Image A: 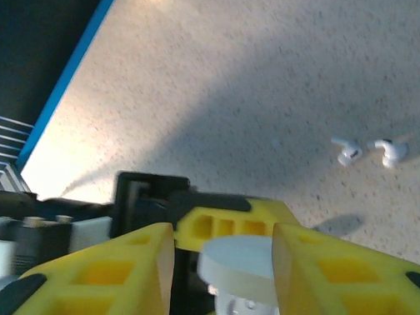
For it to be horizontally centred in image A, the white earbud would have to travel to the left.
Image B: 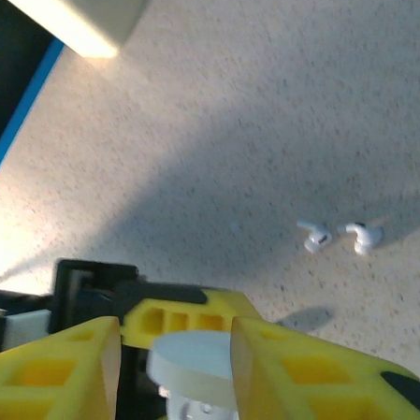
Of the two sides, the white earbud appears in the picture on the right.
